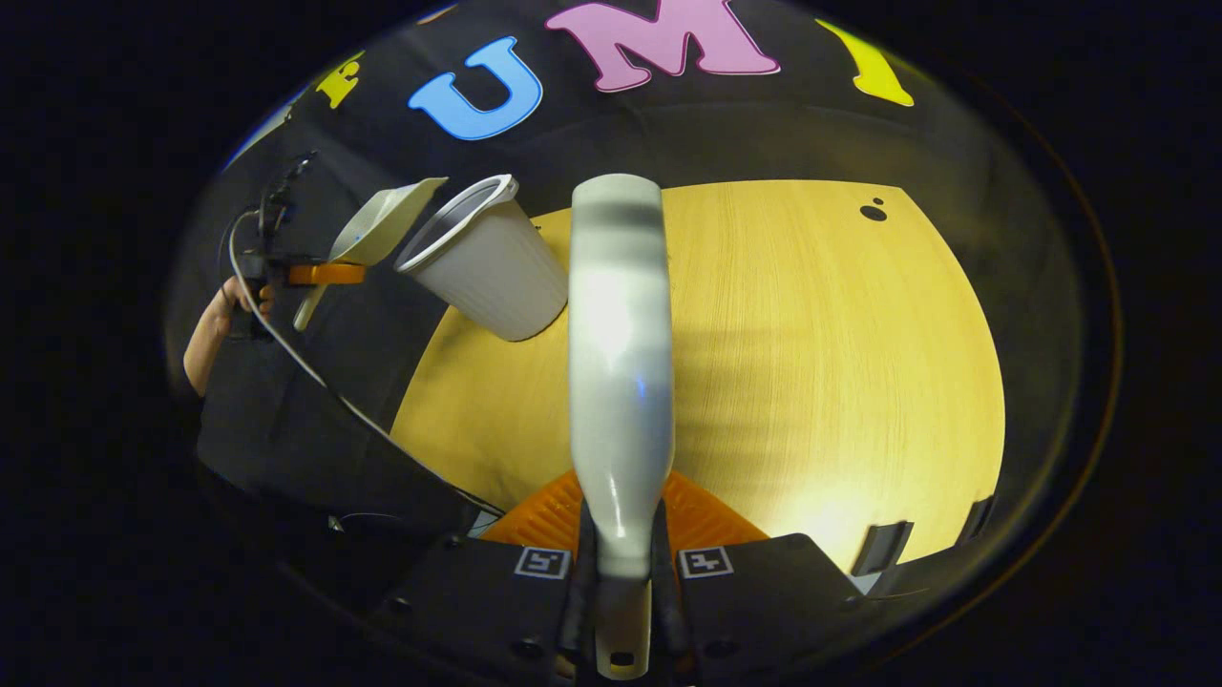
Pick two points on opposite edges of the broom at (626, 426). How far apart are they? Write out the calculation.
Actual size ≈ 3.6 cm
Edge pixels: (570, 427), (673, 426)
Apparent size = √((673 - 570)² + (427 - 426)²) = 103 px
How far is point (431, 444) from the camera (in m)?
0.445
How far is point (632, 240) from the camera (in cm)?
10.2
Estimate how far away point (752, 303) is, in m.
0.351
